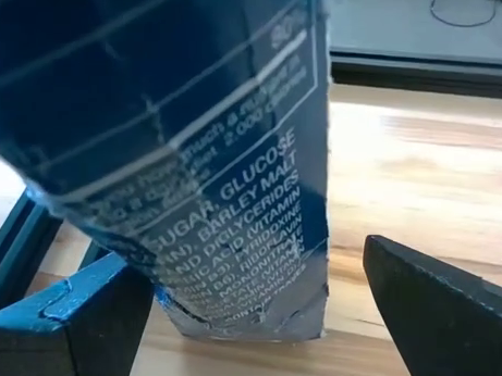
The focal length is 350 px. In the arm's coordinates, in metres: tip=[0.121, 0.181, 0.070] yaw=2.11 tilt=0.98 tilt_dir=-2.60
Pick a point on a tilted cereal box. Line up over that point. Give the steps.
Tilted cereal box: pixel (196, 152)
Going straight down, the gripper lands at: (263, 249)
Offset right in the picture ≈ -0.014 m
Offset up in the picture ≈ -0.012 m (measured in the arm's xy plane; from this camera angle, the point appears above the landing spot)
Picture right, in the arm's axes = (cos(yaw), sin(yaw)) = (cos(2.11), sin(2.11)) = (-0.513, 0.858)
Picture up, in the arm's axes = (-sin(yaw), cos(yaw)) = (-0.858, -0.513)
Move = offset right · picture right + offset up · picture up = -0.014 · (-0.513, 0.858) + (-0.012) · (-0.858, -0.513) = (0.017, -0.006) m
Target = tip + move = (0.121, 0.181) + (0.017, -0.006) = (0.138, 0.175) m
Distance to move = √(0.017² + (-0.006)²) = 0.018 m
Already lined up (within 0.02 m)? 0.018 < 0.02, so yes
